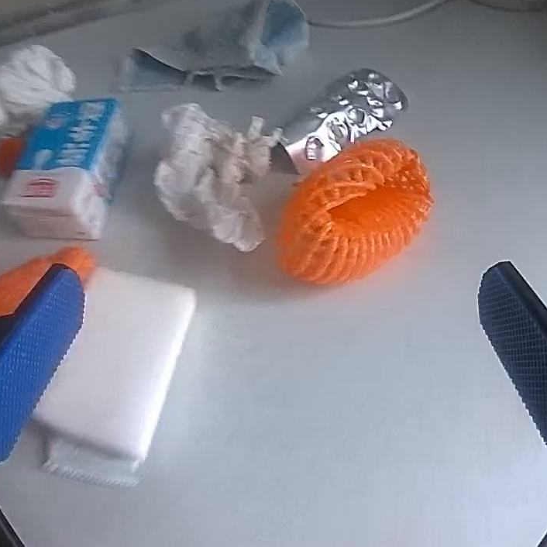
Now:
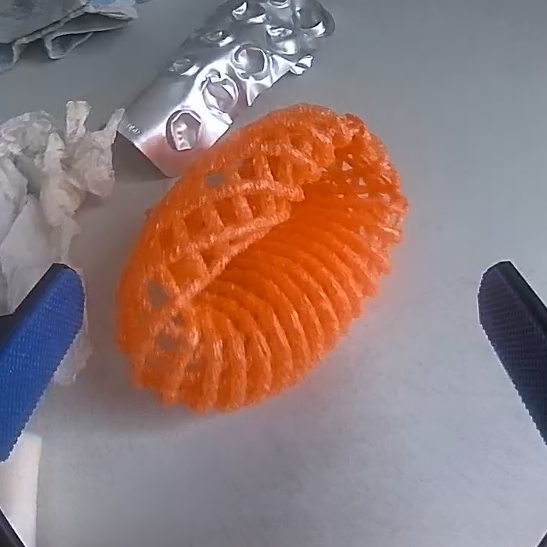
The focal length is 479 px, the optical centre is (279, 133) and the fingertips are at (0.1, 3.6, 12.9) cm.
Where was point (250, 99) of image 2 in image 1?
[353, 138]
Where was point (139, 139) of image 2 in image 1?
[289, 147]
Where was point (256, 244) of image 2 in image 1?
[355, 202]
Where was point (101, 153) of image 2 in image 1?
[266, 149]
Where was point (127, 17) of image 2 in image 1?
[276, 73]
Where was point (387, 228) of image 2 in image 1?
[421, 211]
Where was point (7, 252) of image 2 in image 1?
[200, 194]
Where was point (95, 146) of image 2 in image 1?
[265, 144]
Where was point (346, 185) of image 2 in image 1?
[402, 188]
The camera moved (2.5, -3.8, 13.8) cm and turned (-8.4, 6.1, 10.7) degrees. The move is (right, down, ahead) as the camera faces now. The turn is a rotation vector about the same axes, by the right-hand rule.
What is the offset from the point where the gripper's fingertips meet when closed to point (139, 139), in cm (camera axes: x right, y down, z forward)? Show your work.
Same point in image 1: (289, 147)
Lens distortion: small
With the camera's turn undone = (289, 147) rotated by (8.4, -6.1, -10.7) degrees = (234, 79)
Parallax in x = 234 − 139 = 95 px
Pixels from centre = 234 − 279 = -45 px
Depth = (focal length × move right − pixels from centre × move ahead) ÷ parallax = (479 × 2.5 − (-45) × 13.8) ÷ 95 = (1197.5 − (-621)) ÷ 95 = 1818.5 ÷ 95 = 19.1 cm
Right of the camera ≈ -5.8 cm
Down from the camera ≈ 0.2 cm
Offset = (right, down, depth) − fingertips = (-5.8, 0.2, 19.1) − (0.1, 3.6, 12.9) = (-5.9, -3.4, 6.2) cm
Between the fingers? no
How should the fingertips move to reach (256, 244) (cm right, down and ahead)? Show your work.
Same point in image 1: (355, 202)
Lens distortion: small
With the camera's turn undone = (355, 202) rotated by (8.4, -6.1, -10.7) degrees = (308, 121)
Parallax in y = 121 − 244 = -123 px
Pixels from centre = 121 − 133 = -12 px
Depth = (focal length × move down − pixels from centre × move ahead) ÷ parallax = (479 × (-3.8) − (-12) × 13.8) ÷ (-123) = (-1820.2 − (-165.6)) ÷ (-123) = -1654.6 ÷ (-123) = 13.5 cm
Right of the camera = (x − centre x) × depth ÷ focal length = (256 − 279) × 13.5 ÷ 479 = -0.6 cm
Down from the camera = (y − centre y) × depth ÷ focal length = (244 − 133) × 13.5 ÷ 479 = 3.1 cm
Offset = (right, down, depth) − fingertips = (-0.6, 3.1, 13.5) − (0.1, 3.6, 12.9) = (-0.7, -0.5, 0.6) cm
Between the fingers? maybe
